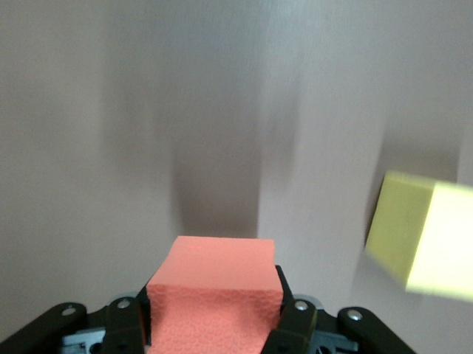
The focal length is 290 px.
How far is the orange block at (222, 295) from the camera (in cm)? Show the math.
Physical size ≈ 5.5 cm
Edge pixels: (148, 295), (281, 295)
Apparent size = 281 - 148 = 133 px
Depth = focal length · physical size / apparent size = 290 · 5.5 / 133 = 12.0 cm
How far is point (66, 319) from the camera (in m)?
0.10
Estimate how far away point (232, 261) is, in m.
0.14
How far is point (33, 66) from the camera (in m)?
0.21
